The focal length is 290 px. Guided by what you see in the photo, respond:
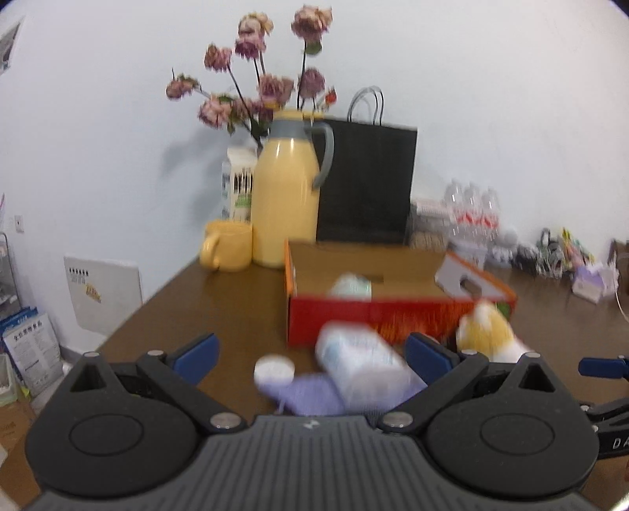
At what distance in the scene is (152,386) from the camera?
2.93 inches

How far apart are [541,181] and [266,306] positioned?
94.3cm

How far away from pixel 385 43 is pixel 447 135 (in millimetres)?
322

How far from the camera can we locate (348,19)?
2.016 ft

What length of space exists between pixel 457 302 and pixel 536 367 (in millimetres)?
278

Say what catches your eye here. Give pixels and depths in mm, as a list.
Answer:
- black paper bag (367, 180): 669 mm
- blurred white packet (363, 367): 236 mm
- brown desk (236, 306): 415 mm
- yellow mug (225, 249): 529 mm
- purple pouch (315, 394): 240 mm
- yellow jug (284, 196): 540 mm

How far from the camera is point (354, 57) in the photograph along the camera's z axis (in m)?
0.66

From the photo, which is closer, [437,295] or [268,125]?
[437,295]

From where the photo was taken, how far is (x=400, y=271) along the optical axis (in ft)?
1.83

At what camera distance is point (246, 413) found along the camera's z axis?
0.761 ft

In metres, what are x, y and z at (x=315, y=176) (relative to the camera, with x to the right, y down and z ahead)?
(0.006, -0.166, 0.549)

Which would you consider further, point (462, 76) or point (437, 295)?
point (462, 76)

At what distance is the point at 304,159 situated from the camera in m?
0.53

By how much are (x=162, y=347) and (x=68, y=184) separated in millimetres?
976

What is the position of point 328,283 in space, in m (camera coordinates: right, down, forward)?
(0.028, 0.038, 0.522)

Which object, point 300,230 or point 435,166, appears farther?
point 435,166

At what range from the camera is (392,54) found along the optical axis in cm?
64.7

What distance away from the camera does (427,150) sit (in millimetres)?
735
